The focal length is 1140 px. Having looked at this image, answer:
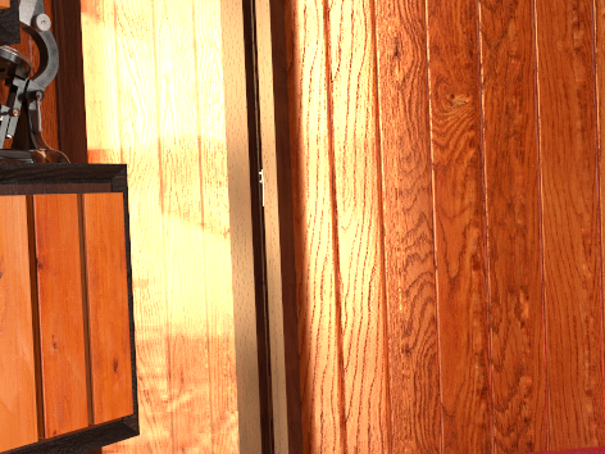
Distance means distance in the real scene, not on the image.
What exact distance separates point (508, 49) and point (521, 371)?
65 cm

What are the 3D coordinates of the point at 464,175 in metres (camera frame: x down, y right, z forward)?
(-0.11, 0.34, 2.36)

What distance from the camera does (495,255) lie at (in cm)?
233

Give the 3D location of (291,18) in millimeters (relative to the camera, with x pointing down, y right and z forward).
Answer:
(-467, -24, 2556)

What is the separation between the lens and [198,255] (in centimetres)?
262

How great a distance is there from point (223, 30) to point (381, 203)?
21.0 inches

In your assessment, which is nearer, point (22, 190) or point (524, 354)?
point (22, 190)

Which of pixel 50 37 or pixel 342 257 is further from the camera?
pixel 342 257

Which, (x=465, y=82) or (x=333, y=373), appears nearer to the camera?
(x=465, y=82)

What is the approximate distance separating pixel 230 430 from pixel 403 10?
3.34ft

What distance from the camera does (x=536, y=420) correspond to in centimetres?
230

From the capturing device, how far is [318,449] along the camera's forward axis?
101 inches

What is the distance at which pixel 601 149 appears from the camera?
7.26 ft

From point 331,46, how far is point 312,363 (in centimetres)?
71

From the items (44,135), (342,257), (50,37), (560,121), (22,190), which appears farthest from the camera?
(342,257)

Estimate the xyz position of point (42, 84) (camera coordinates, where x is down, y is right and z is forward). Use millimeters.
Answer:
(-201, -365, 1604)

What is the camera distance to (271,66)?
2515 mm

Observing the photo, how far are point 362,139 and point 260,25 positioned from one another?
35 cm

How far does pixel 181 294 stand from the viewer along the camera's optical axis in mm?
2638

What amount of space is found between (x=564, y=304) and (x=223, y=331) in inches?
31.0

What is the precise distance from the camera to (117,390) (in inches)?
61.5

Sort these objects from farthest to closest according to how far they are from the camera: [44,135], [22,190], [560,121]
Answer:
1. [560,121]
2. [44,135]
3. [22,190]

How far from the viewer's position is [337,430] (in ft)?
8.33
